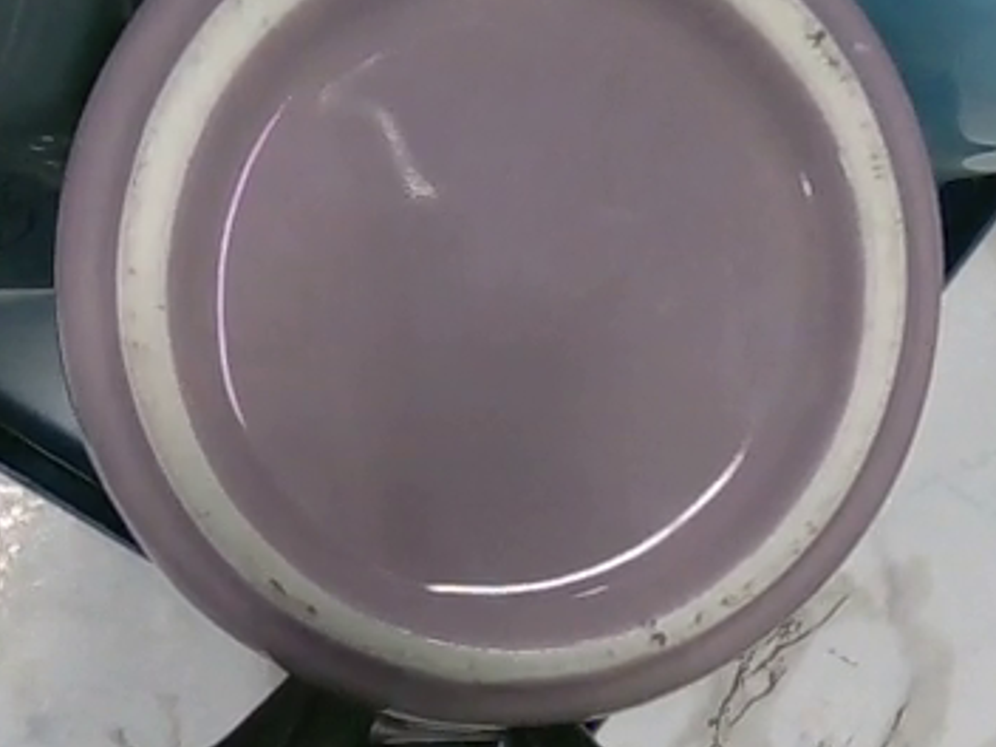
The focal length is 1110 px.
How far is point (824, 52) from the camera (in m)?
0.096
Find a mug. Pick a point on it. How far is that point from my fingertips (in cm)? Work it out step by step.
Where the fingertips would meet: at (421, 679), depth ≈ 14.9 cm
Mug: at (502, 216), depth ≈ 9.9 cm
Forward = object depth − fingertip depth = 9.9 − 14.9 = -5.0 cm
Right of the fingertips ≈ 0.9 cm
Down from the fingertips ≈ -4.8 cm
Total distance = √(forward² + right² + down²) = √((-5.0)² + 0.9² + (-4.8)²) = 7.0 cm
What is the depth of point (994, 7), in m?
0.097
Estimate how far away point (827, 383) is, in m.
0.102
